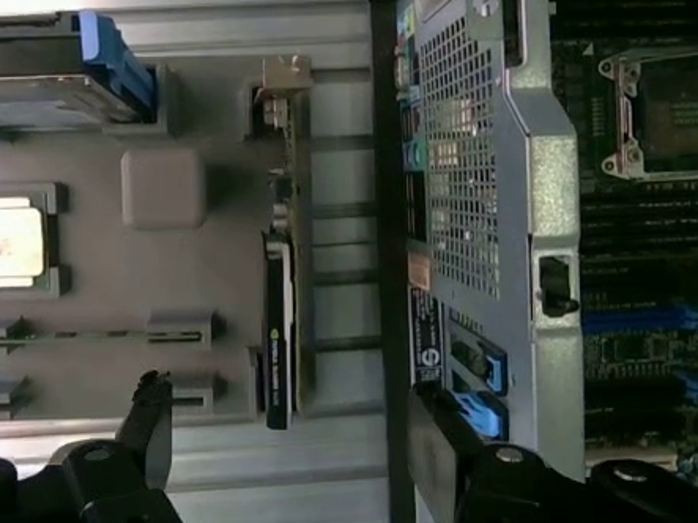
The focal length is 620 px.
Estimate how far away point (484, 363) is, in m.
0.245
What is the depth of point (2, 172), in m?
0.352
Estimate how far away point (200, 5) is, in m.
0.361
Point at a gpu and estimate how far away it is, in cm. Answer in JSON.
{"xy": [281, 295], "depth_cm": 28.5}
